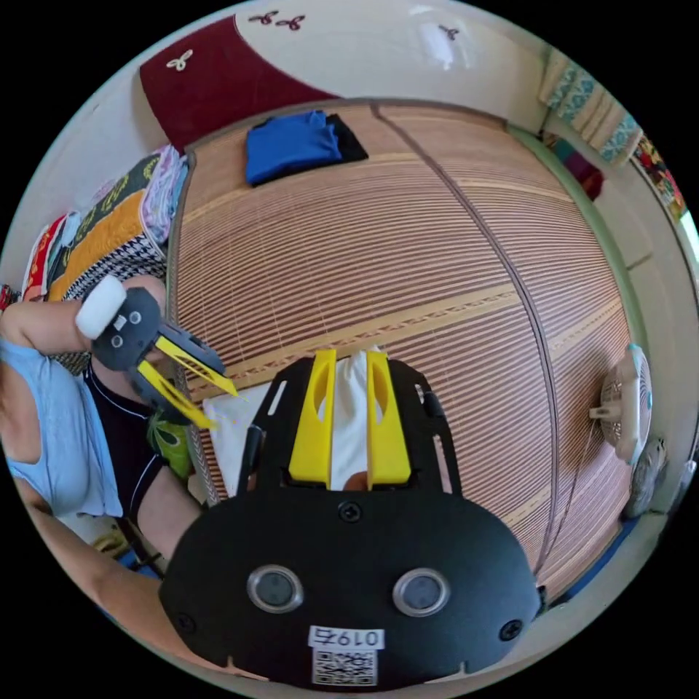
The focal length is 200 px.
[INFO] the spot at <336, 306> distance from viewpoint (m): 0.380
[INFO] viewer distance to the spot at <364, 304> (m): 0.382
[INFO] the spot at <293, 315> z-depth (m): 0.377
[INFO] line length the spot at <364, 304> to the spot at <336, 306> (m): 0.054
